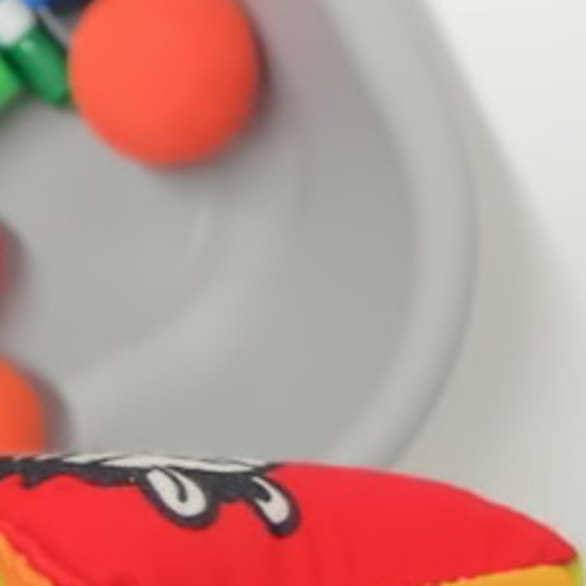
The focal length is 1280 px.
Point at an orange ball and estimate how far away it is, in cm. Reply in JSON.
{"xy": [166, 52], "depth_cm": 39.3}
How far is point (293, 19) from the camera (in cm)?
37.3
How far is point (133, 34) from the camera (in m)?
0.394
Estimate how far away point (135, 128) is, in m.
0.404
